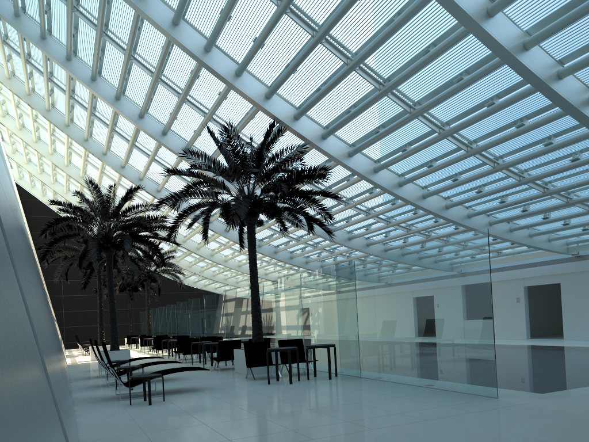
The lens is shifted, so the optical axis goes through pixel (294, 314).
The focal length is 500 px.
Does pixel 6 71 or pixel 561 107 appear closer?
pixel 561 107

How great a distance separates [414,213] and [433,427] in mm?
12912

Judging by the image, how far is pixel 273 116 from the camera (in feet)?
45.3

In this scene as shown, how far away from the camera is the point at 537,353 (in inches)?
598

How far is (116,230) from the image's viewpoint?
16.9m

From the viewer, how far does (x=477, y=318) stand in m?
8.06

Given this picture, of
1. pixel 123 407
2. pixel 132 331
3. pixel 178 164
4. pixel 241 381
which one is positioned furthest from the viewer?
pixel 132 331

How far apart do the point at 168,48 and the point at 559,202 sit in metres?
11.9

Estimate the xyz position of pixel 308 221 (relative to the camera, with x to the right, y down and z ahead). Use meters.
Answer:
(0.37, -2.41, 13.00)

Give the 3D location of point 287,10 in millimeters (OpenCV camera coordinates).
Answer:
(-141, -6502, 10721)

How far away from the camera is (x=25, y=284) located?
4.51m

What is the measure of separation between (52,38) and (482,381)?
17.8 meters

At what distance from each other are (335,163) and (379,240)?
6.39m

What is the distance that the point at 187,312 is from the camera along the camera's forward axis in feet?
87.1

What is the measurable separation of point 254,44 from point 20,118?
67.1ft

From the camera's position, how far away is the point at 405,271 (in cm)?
968

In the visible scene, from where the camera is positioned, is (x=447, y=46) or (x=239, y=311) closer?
(x=447, y=46)

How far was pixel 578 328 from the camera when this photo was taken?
63.1 ft

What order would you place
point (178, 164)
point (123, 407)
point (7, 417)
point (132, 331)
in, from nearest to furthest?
point (7, 417) → point (123, 407) → point (178, 164) → point (132, 331)

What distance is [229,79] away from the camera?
1324 centimetres

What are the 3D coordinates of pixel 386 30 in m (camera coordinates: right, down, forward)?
(1.84, -5.65, 10.00)

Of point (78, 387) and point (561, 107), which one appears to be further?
point (78, 387)

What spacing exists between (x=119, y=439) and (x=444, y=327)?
5579 mm
